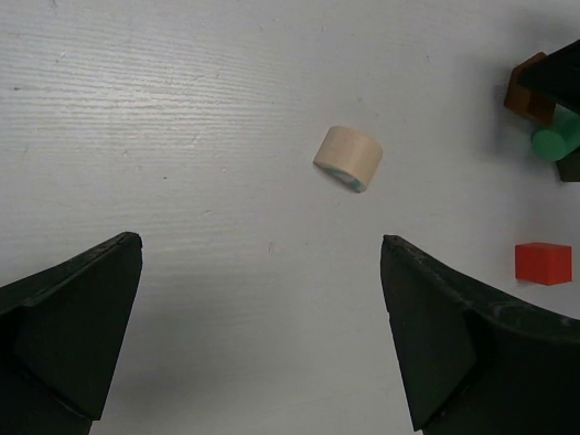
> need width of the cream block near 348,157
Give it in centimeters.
~4.1 cm
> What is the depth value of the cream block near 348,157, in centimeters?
~28.4 cm
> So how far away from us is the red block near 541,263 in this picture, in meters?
~0.347 m
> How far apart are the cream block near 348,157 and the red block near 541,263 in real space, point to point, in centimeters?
~19.6 cm
